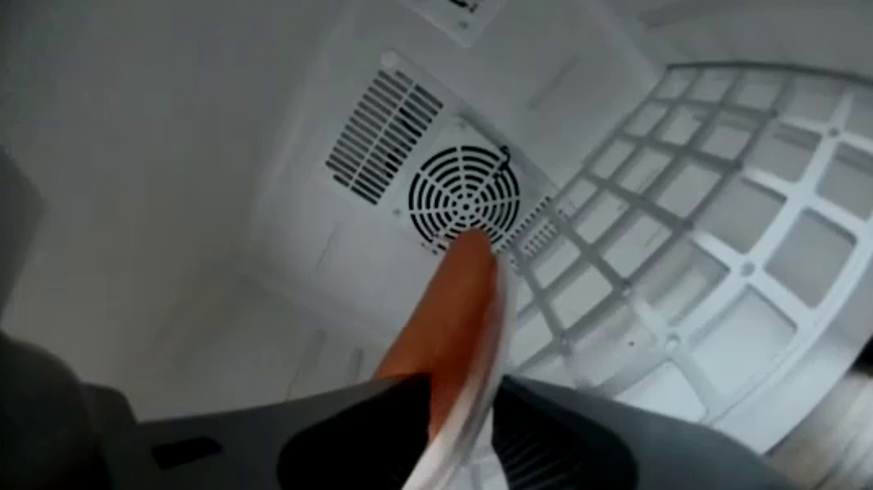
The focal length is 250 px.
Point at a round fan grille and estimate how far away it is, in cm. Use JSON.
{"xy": [466, 186], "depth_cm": 18.2}
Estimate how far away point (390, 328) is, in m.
0.247
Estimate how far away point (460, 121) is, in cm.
15.8
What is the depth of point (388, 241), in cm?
20.0
